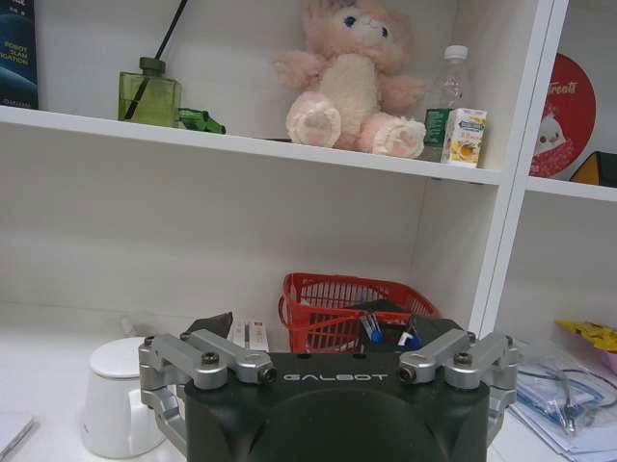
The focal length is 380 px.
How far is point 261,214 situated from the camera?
0.711 m

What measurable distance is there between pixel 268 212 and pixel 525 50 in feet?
1.520

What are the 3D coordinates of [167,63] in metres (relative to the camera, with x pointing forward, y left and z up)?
(0.650, 0.239, 0.297)

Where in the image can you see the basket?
(347,303)

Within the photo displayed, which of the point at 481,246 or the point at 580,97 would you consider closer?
the point at 481,246

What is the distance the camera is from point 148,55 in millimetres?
643

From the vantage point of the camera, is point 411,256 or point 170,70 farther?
point 411,256

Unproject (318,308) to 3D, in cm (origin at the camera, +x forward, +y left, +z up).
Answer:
(56.1, -2.1, -11.2)

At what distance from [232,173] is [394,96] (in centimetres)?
31.1

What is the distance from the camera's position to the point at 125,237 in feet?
2.293

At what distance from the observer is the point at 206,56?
0.652 meters

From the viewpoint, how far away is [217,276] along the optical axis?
2.384ft

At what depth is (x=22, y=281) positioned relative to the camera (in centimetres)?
69.8

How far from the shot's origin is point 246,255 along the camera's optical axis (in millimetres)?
724

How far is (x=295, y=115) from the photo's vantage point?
49.5 centimetres

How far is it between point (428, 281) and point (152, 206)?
520mm

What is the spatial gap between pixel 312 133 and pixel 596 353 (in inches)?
30.36

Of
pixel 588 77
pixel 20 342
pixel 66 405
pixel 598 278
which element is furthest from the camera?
pixel 598 278
